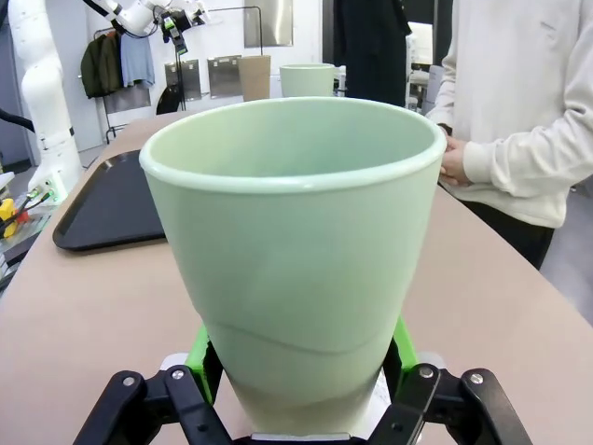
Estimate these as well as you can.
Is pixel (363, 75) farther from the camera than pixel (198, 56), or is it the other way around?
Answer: pixel (198, 56)
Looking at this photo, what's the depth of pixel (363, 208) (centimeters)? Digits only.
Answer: 6.0
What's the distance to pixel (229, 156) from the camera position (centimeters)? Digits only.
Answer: 11.6
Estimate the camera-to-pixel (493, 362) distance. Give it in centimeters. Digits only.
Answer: 21.2
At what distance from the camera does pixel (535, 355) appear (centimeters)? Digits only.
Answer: 20.9
